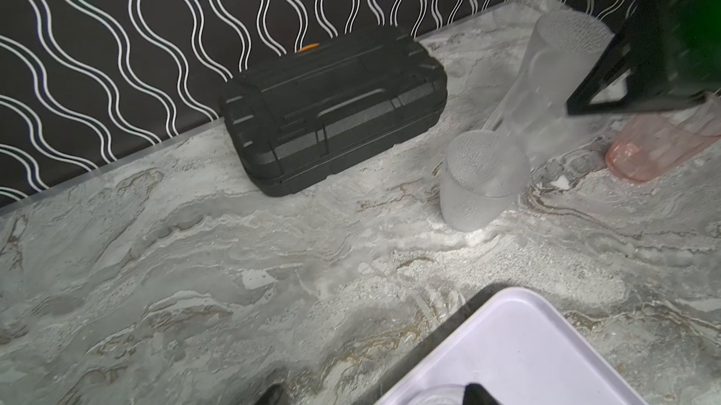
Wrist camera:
Is a small leftward camera yaw a good way to centre the lilac tray near (517, 350)?
Answer: No.
If the image were cropped to keep only x < width / 2, would the part of the lilac tray near (517, 350) be cut out?
Answer: Yes.
